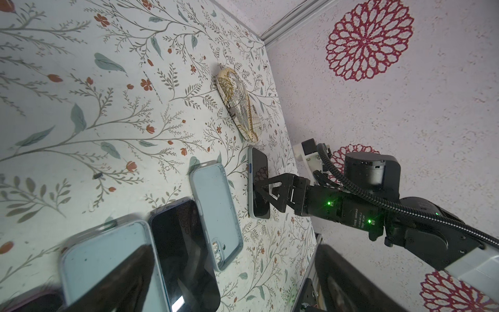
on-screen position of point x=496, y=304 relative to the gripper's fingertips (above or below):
Below
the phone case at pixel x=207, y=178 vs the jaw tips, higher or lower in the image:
Higher
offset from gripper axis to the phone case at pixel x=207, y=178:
Left 5cm, then down 7cm
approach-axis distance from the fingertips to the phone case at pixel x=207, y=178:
17cm
